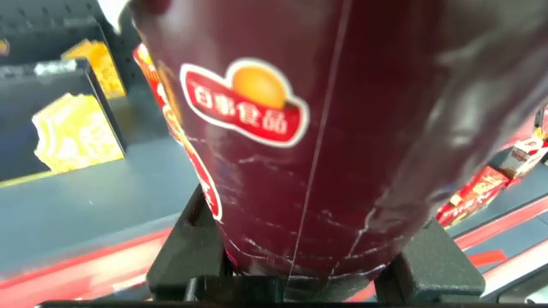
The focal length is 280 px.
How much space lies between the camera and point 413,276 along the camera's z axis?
67 mm

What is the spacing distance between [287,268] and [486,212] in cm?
76.8

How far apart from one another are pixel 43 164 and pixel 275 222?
0.32m

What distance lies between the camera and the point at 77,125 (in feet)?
0.87

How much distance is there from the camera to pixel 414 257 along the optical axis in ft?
0.23

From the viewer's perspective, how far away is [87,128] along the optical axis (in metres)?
0.27

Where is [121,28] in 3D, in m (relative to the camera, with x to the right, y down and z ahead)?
(-0.212, -0.179, 0.383)

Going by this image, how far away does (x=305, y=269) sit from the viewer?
67 mm

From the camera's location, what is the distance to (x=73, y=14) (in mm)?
352

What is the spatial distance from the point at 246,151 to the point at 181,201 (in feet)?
0.81

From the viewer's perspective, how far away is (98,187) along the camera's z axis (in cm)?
27.9

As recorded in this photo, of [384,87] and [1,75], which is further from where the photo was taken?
[1,75]

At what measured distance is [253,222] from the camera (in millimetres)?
58

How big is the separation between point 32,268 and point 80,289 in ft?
0.13

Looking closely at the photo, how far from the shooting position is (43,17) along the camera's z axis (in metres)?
0.34

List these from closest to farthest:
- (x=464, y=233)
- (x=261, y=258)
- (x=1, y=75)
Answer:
(x=261, y=258) → (x=1, y=75) → (x=464, y=233)

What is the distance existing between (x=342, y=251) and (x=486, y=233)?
2.619ft

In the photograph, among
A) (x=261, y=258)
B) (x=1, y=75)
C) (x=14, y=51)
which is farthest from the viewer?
(x=14, y=51)

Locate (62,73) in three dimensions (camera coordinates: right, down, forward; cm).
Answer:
(-18.0, -7.2, 23.5)

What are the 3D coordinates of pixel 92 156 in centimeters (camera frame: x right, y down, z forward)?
(-19.2, -0.1, 29.1)

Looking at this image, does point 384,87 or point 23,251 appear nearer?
point 384,87
